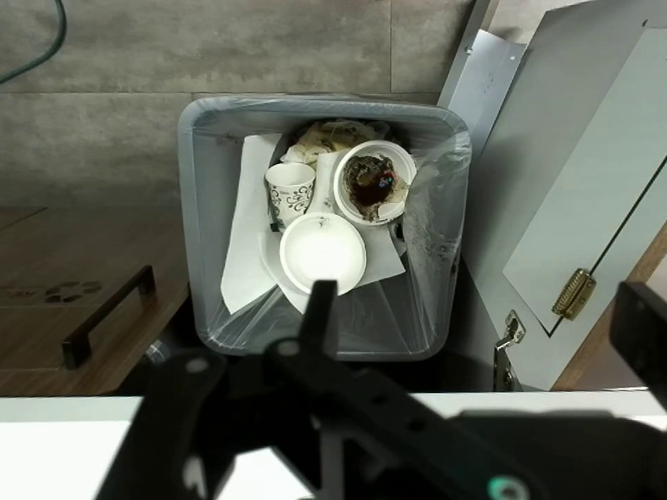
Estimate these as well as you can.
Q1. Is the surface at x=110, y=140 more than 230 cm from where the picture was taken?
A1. No.

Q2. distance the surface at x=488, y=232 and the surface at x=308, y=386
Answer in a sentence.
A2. Measured in 3D, the distance from the surface at x=488, y=232 to the surface at x=308, y=386 is 73.8 cm.

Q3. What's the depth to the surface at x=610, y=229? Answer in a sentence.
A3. From the viewpoint of this photo, the surface at x=610, y=229 is 47.9 cm away.

